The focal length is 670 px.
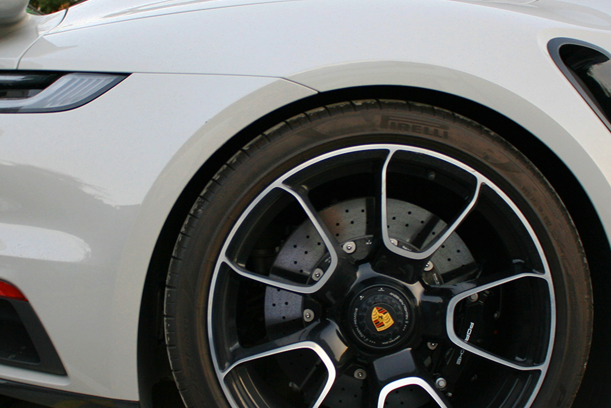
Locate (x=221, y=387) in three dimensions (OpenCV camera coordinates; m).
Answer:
(-0.15, 0.32, 1.17)

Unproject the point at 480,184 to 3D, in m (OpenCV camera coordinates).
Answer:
(0.30, -0.03, 1.19)

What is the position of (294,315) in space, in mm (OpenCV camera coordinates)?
(-24, 212, 1286)

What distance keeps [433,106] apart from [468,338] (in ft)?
1.42

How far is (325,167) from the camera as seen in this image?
118 centimetres

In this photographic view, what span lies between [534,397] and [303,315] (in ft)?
1.40

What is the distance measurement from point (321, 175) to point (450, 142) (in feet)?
0.76

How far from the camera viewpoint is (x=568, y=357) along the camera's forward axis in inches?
48.1

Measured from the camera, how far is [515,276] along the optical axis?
120 centimetres

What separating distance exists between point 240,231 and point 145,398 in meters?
0.36

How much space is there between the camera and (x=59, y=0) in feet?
53.5

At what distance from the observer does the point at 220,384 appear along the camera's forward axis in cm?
117

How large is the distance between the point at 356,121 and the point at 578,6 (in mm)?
497

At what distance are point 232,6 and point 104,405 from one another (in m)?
0.76

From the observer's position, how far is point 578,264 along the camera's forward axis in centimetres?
121

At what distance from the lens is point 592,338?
1.32 m

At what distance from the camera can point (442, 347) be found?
128 centimetres

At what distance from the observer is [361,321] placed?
1185 millimetres
